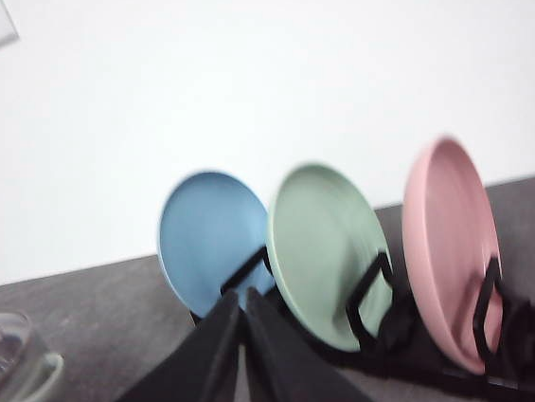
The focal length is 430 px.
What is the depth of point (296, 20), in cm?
67.9
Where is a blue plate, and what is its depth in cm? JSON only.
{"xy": [208, 239], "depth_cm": 57.6}
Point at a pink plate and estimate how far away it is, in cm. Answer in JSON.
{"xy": [450, 248], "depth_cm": 41.8}
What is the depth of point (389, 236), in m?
0.66
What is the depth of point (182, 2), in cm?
70.3
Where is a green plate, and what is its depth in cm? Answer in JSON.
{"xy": [327, 258], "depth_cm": 48.3}
